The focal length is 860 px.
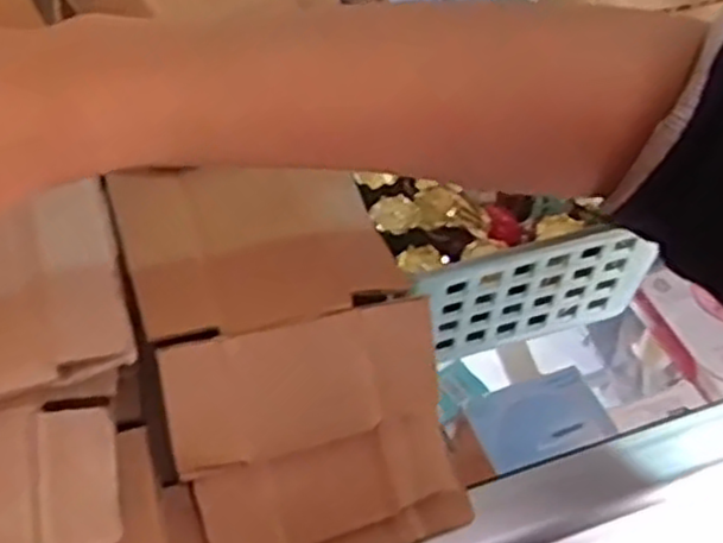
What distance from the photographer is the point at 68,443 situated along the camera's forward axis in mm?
282

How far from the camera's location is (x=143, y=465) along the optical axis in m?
0.306

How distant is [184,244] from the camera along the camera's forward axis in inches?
12.79

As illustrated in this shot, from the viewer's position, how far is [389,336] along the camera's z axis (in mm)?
324

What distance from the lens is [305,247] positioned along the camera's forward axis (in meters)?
0.338

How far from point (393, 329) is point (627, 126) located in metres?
0.109

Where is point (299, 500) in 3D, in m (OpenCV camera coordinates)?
(-0.024, 0.086, 0.330)

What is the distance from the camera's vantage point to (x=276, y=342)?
1.010 ft

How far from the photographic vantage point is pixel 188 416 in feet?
0.994

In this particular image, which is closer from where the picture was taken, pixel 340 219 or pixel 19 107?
pixel 19 107

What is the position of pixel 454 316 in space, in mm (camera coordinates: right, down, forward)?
(39, 19, 382)

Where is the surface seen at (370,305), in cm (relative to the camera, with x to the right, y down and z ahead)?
(0.3, 1.2, 31.9)

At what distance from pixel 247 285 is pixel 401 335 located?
6.0 cm

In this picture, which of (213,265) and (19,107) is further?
(213,265)

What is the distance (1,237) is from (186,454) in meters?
0.102

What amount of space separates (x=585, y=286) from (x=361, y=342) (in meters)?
0.126

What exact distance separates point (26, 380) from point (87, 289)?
3.7cm

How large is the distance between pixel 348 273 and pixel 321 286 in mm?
12

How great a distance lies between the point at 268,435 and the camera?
1.031ft

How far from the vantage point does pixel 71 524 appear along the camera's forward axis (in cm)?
27.5
